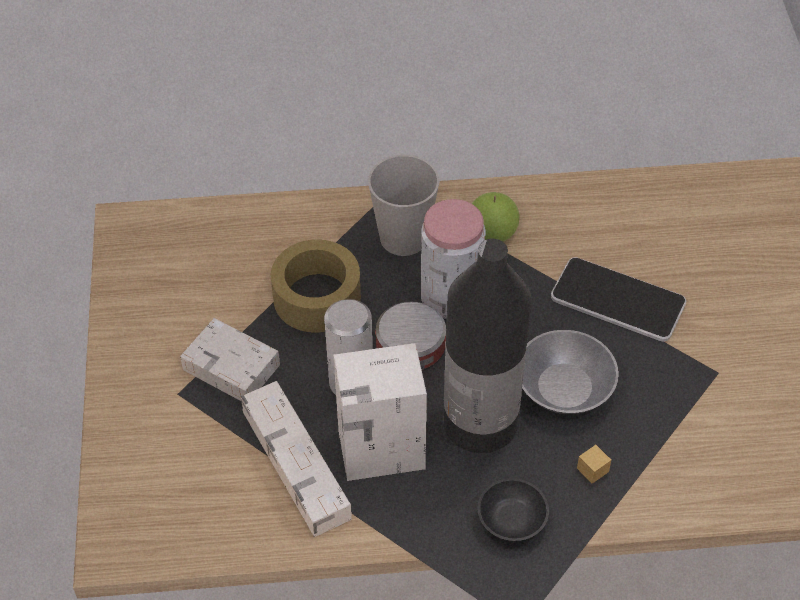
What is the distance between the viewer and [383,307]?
179.8 cm

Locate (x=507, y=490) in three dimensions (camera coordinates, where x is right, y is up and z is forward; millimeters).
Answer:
(121, -214, 1621)

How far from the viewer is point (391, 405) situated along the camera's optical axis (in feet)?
5.05

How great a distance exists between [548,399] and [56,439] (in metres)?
1.05

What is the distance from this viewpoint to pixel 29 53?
301.9 centimetres

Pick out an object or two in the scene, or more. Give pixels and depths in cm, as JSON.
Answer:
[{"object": "bowl", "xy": [513, 509], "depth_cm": 161.5}, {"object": "box", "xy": [230, 359], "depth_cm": 171.3}]

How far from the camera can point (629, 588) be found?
225.2cm

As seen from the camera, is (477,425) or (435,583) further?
(435,583)

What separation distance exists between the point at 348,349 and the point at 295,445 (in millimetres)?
124

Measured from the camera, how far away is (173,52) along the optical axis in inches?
118.84

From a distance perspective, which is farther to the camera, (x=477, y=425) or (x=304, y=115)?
(x=304, y=115)

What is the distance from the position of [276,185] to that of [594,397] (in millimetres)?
1225

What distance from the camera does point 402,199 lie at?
1859 mm

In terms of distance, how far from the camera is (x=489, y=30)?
3057mm

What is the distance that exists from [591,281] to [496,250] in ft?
1.29

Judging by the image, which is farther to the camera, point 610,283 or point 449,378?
point 610,283

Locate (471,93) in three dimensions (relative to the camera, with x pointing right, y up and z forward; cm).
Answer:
(14.6, 42.0, 293.9)

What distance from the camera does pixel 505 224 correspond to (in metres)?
1.82
